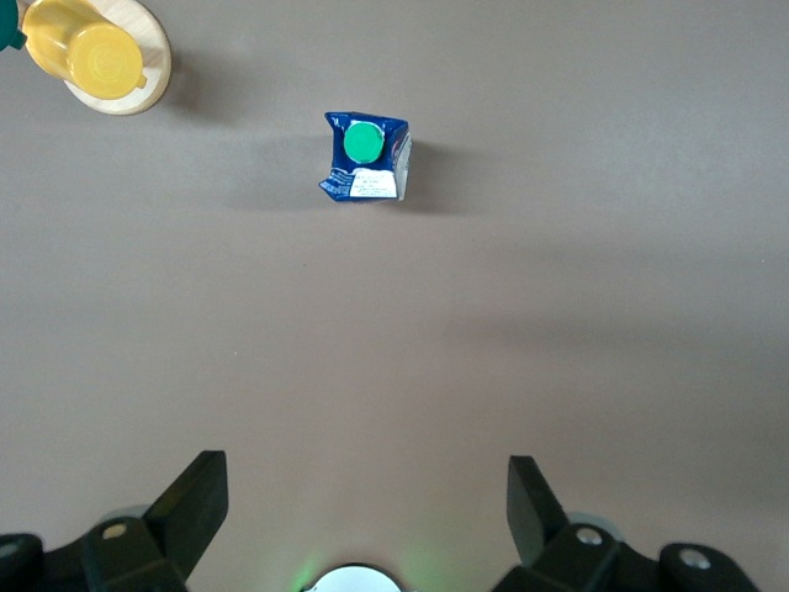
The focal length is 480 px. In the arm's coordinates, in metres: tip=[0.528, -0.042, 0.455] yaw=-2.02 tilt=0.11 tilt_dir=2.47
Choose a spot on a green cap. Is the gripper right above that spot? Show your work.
Green cap: pixel (363, 142)
Where the gripper would land: (398, 280)
Error right in the image ≈ -0.020 m
Error up in the image ≈ 0.143 m
Image right, in the arm's axes = (cos(yaw), sin(yaw)) = (cos(-2.02), sin(-2.02)) = (-0.434, -0.901)
Image up, in the arm's axes = (-sin(yaw), cos(yaw)) = (0.901, -0.434)
Move = error right · image right + error up · image up = -0.020 · (-0.434, -0.901) + 0.143 · (0.901, -0.434) = (0.138, -0.044) m
Goal = tip + move = (0.528, -0.042) + (0.138, -0.044) = (0.666, -0.086) m
Length of the move = √(0.138² + (-0.044)²) = 0.145 m
Lined up (within 0.02 m)? 0.145 ≥ 0.02, so no
